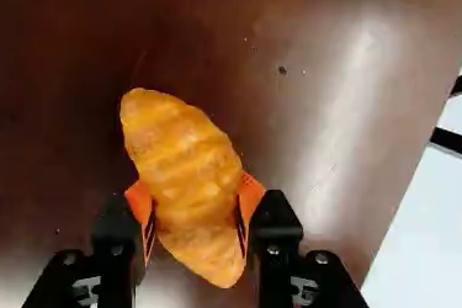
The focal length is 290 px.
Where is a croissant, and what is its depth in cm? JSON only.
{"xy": [189, 165], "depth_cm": 15.1}
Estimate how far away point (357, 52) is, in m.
0.223
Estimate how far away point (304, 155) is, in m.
0.239
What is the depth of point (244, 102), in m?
0.219
